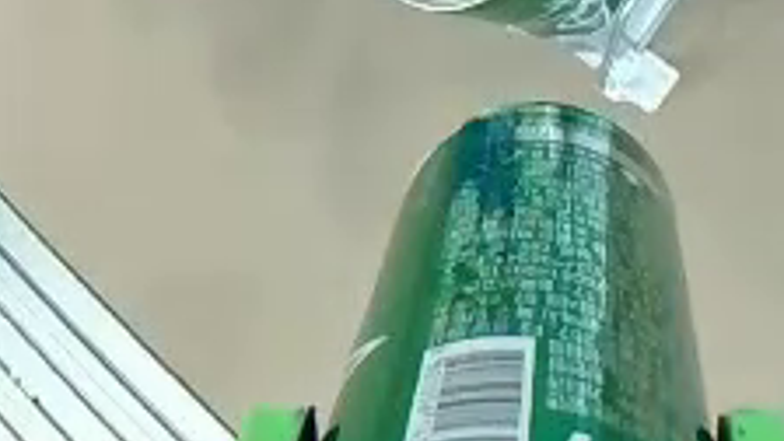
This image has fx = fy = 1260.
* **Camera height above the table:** 45.4cm
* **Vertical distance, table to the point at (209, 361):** 0.0cm
